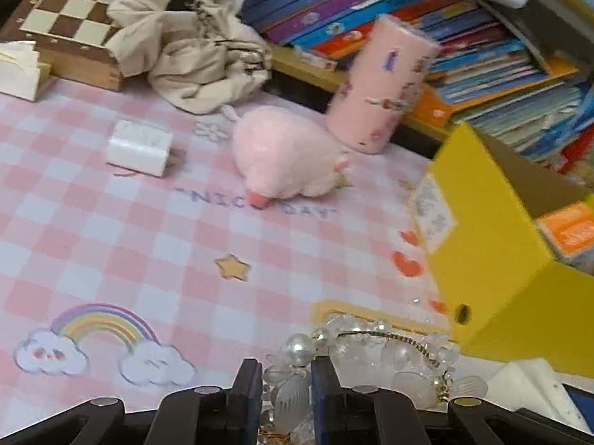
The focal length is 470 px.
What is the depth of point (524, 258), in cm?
33.3
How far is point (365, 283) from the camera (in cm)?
39.8
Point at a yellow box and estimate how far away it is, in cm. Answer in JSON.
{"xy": [512, 262], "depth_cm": 34.6}
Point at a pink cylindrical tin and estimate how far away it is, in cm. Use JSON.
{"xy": [382, 85], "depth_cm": 52.2}
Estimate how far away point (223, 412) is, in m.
0.099
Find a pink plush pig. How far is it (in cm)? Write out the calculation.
Pixel: (284, 160)
Edges: (284, 108), (296, 196)
Apparent span = √((296 - 284)² + (196 - 108)²) = 89 px
Physical span ≈ 8.0 cm
Depth = focal length × physical span / apparent span = 470 × 8.0 / 89 = 42.2 cm
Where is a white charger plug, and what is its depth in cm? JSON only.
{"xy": [138, 148], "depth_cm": 36.7}
